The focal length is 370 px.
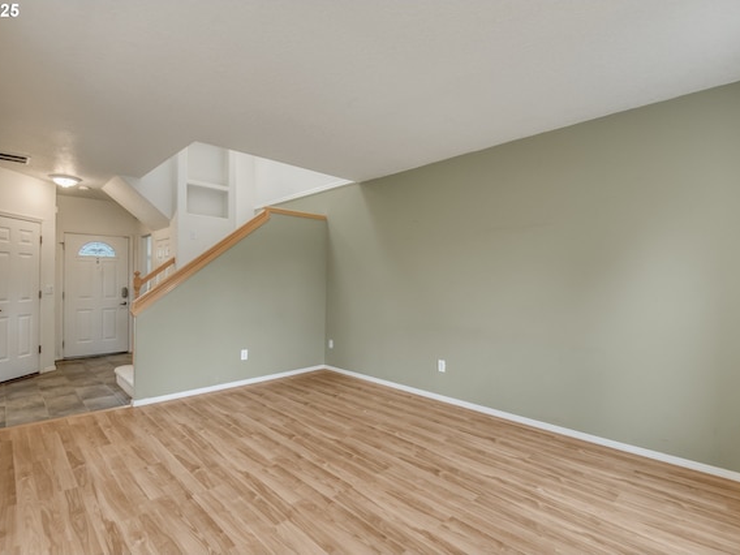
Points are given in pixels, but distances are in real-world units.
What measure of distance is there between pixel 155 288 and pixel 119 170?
1.73 metres

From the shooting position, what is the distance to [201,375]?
13.6 ft

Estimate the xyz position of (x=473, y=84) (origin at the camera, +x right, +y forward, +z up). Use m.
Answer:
(0.67, 2.40, 1.24)

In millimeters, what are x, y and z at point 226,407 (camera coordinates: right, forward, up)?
(-1412, 3709, -1274)

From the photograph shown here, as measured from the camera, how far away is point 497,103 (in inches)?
105

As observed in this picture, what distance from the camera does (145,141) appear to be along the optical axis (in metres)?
3.51

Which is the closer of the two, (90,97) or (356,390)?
(90,97)

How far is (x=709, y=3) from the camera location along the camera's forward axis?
169 centimetres

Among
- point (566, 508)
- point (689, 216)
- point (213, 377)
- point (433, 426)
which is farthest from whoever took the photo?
point (213, 377)

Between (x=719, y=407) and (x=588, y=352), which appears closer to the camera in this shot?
(x=719, y=407)

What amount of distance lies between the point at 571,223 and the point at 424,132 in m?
1.44

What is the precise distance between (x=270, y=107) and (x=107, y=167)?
2.86m

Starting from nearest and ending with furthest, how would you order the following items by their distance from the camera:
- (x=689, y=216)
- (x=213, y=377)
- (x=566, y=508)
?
(x=566, y=508), (x=689, y=216), (x=213, y=377)

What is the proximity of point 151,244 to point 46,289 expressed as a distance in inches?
67.9

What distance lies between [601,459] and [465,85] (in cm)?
276

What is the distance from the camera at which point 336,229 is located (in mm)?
5154

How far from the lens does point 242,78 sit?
2366 millimetres

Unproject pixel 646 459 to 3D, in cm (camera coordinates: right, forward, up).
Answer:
(198, 263, -129)

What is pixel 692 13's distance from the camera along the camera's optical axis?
175cm

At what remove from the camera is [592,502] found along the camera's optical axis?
2.14 m

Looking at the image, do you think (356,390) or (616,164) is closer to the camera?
(616,164)

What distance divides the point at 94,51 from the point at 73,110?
1.04m

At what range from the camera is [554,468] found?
8.28 feet
